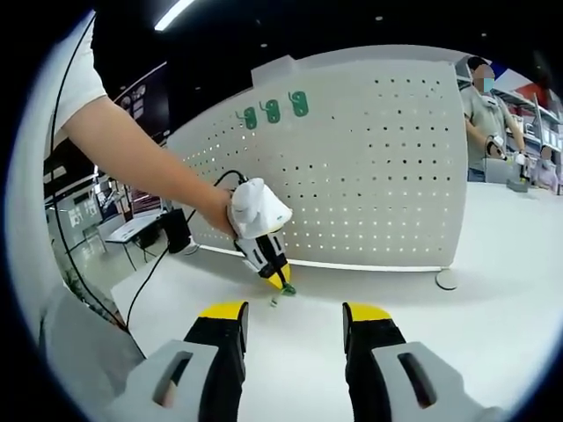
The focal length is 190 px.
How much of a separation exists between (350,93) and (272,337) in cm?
38.4

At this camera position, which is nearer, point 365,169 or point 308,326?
point 308,326

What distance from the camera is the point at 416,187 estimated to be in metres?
0.243

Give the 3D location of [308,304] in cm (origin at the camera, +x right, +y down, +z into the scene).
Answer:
(2.7, 14.7, 28.5)

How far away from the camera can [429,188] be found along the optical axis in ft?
0.765

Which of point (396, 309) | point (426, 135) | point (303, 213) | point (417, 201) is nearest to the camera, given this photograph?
point (426, 135)

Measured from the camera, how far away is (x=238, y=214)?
22.8cm

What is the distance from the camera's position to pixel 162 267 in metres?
0.467

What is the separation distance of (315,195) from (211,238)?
0.353 metres

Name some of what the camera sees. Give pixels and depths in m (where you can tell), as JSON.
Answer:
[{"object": "person", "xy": [484, 113]}, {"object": "hook", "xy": [284, 293], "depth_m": 0.321}, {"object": "pegboard", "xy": [369, 167], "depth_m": 0.266}, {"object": "black cable", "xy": [154, 264]}]

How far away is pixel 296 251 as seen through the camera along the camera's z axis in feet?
1.288

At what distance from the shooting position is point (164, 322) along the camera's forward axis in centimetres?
25.8

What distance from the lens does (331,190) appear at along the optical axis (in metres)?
0.308

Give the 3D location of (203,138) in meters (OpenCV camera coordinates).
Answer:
(-0.212, -0.187, 0.382)

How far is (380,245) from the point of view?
30.8cm

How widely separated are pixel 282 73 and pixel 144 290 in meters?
3.118

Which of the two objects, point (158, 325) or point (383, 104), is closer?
point (383, 104)

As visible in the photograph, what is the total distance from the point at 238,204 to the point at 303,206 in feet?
0.487
